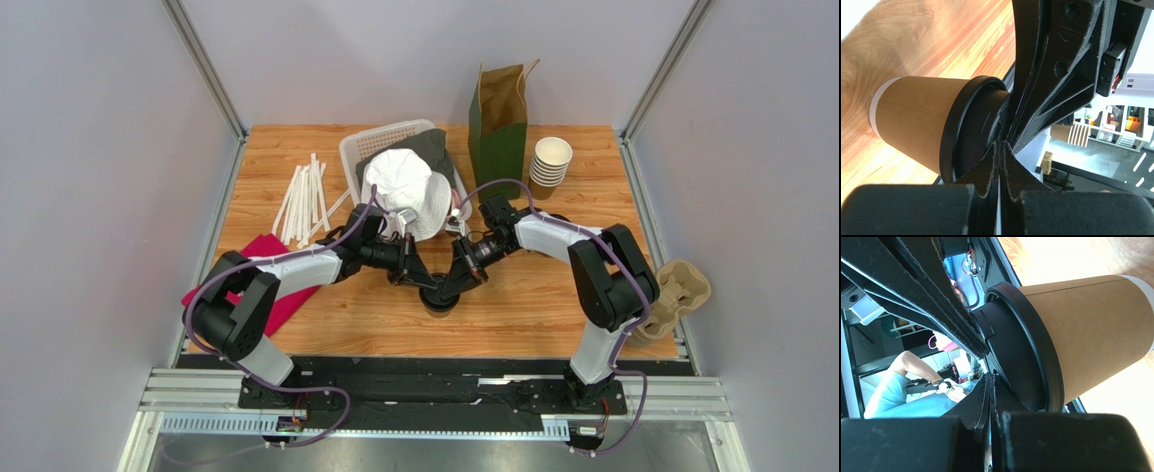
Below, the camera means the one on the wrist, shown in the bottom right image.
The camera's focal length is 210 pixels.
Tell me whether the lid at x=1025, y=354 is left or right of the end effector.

right

